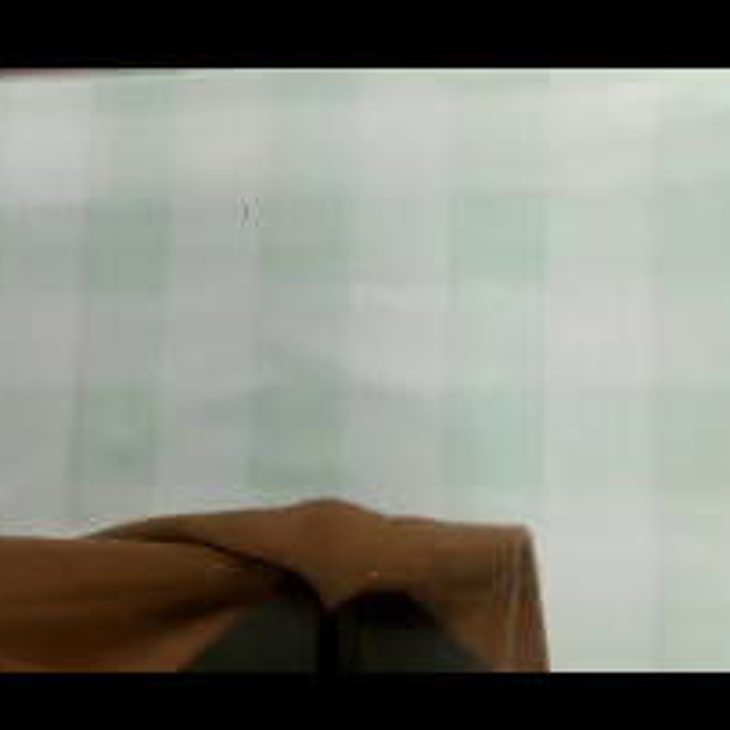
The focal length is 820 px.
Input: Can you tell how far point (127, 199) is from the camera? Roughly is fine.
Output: ~367 millimeters
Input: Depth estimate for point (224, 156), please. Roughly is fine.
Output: ~365 millimeters
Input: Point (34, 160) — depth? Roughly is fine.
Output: ~374 millimeters
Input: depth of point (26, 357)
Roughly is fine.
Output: ~359 millimeters
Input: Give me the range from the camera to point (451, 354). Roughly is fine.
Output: ~338 millimeters
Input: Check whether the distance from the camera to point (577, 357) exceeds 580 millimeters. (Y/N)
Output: N
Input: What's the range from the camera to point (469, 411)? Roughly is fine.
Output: ~331 millimeters
